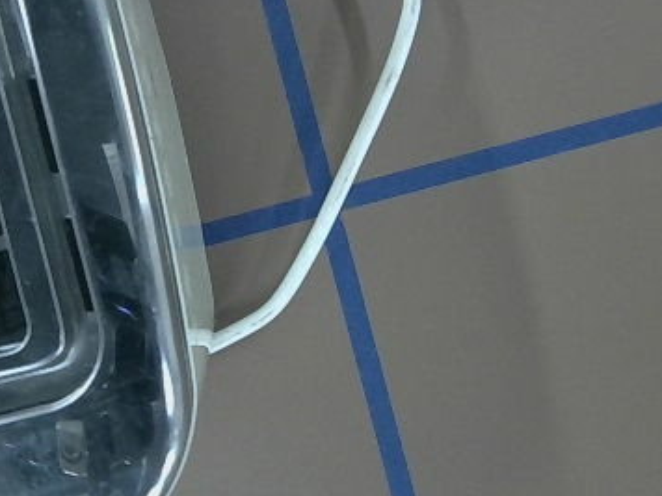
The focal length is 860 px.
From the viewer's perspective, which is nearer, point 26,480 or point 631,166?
point 26,480

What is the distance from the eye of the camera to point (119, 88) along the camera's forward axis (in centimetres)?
18.6

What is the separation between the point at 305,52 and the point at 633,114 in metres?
0.14

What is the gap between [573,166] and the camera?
382mm

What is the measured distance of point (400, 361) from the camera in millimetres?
380

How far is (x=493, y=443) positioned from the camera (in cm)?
38.5

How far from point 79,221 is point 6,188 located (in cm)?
1.8

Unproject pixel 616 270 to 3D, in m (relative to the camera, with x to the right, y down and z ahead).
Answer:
(0.123, 0.010, 0.386)

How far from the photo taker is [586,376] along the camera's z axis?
1.271ft

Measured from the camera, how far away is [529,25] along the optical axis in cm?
37.8

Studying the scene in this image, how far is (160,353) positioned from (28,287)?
0.03 metres

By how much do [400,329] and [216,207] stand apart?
3.77 inches

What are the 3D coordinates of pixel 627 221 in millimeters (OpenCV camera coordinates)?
(128, -11, 386)

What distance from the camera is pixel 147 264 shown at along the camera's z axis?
0.19 m

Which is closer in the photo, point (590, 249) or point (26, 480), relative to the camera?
point (26, 480)

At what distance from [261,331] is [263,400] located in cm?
3.0

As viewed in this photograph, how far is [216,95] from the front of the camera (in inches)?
14.43

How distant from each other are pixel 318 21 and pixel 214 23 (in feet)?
0.15

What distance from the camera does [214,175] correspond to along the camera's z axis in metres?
0.37

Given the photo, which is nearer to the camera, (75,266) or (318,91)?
(75,266)

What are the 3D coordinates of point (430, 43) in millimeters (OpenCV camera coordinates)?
(42, -88, 374)
